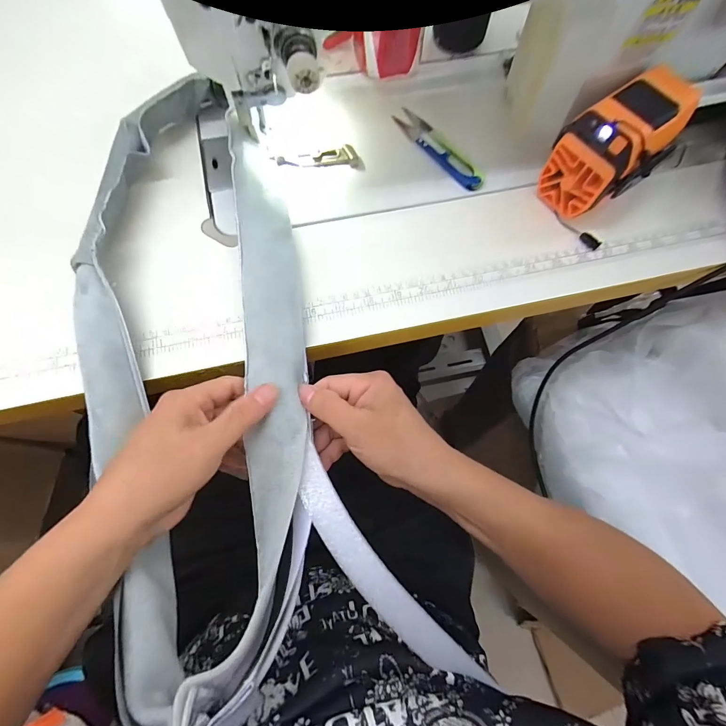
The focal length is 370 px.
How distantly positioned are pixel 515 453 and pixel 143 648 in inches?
26.30

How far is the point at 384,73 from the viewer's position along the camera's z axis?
0.390m

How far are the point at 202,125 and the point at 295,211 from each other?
14.6cm

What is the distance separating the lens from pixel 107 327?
0.942ft

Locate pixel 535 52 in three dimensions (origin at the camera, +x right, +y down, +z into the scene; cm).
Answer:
(15.6, -28.0, 33.5)

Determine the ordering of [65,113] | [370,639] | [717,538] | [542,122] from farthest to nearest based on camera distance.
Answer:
1. [65,113]
2. [717,538]
3. [542,122]
4. [370,639]

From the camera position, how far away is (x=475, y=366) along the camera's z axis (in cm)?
106.2

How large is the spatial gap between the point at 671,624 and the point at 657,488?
0.213m

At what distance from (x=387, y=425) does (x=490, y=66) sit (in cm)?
42.4

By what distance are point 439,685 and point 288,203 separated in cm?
39.5

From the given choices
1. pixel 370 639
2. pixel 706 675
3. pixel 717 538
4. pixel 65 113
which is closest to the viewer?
pixel 706 675

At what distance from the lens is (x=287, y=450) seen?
254 mm

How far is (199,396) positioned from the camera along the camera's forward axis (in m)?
0.256

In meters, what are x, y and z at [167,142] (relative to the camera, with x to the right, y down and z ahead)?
(-0.194, -0.219, 0.368)

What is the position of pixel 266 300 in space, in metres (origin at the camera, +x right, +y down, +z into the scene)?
(-0.077, -0.050, 0.296)

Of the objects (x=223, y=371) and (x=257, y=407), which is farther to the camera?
(x=223, y=371)

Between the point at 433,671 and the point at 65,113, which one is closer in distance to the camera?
the point at 433,671

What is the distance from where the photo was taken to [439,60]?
412mm

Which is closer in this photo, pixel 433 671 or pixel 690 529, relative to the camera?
pixel 433 671

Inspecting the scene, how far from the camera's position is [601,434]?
0.400 meters

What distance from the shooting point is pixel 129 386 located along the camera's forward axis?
284 millimetres

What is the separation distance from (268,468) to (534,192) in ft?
1.125

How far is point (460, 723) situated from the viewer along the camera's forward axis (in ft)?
0.683
